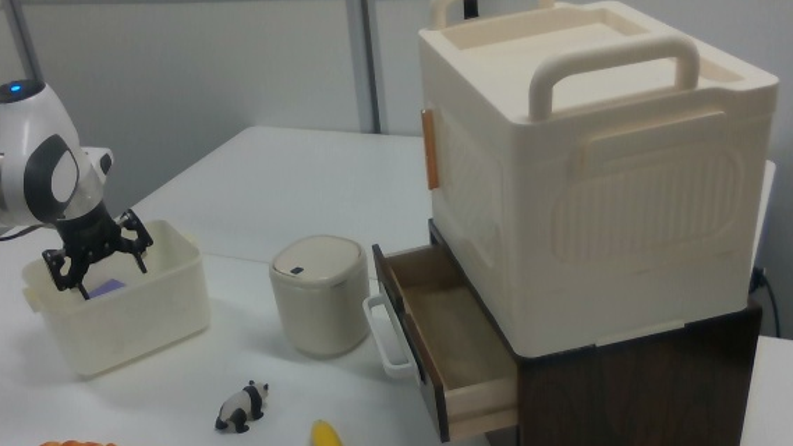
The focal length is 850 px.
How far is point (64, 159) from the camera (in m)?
1.024
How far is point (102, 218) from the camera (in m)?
1.168
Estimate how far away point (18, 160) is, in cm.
98.3
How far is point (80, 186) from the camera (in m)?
1.105
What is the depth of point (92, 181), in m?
1.126
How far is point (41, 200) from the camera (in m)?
0.994
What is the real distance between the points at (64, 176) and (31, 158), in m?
0.049
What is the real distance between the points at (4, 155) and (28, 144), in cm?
3.0
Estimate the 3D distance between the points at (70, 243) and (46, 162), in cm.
19.8
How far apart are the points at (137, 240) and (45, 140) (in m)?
0.270
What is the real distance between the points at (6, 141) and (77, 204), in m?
0.142
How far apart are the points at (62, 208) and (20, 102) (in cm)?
13.1
